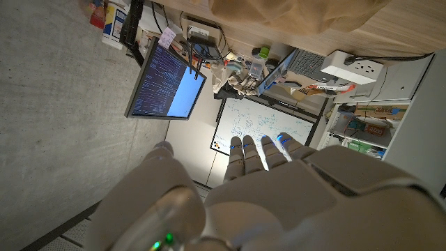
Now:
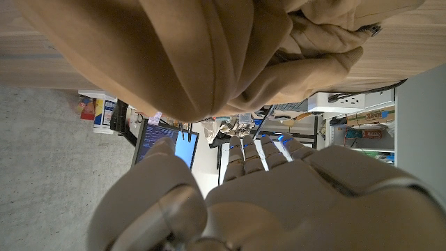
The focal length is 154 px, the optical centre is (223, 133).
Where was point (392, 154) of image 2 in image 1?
[384, 150]
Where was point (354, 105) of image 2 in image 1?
[367, 74]
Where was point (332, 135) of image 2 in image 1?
[335, 121]
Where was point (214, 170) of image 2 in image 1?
[213, 122]
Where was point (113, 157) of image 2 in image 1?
[118, 77]
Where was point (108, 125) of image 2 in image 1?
[117, 37]
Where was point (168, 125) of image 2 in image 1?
[177, 55]
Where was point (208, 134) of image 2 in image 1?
[215, 82]
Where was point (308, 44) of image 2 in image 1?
out of view
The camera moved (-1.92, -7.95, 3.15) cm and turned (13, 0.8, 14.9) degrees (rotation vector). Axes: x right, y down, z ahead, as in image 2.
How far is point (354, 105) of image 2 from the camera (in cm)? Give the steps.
Same point in image 1: (367, 74)
Lens distortion: small, but non-square pixels can throw off triangulation
Depth by eye ≈ 47.5 cm
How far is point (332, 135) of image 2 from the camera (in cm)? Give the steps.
Same point in image 1: (335, 121)
Lens distortion: small
Corrected for the turn = (335, 121) rotated by (-13, -0.8, -14.9) degrees = (328, 128)
Shift in y = 128 - 135 = -7 px, too small to triangulate
Depth by eye ≈ 195.1 cm
